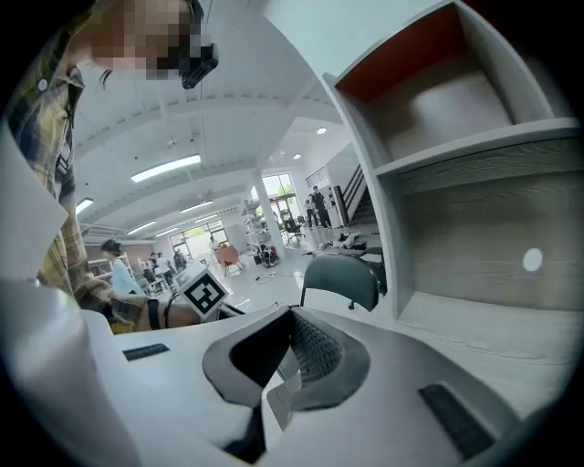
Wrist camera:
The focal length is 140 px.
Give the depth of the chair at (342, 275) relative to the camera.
0.58 m

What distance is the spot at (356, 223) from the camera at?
3.88 m

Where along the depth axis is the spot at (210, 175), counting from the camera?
2.88 m

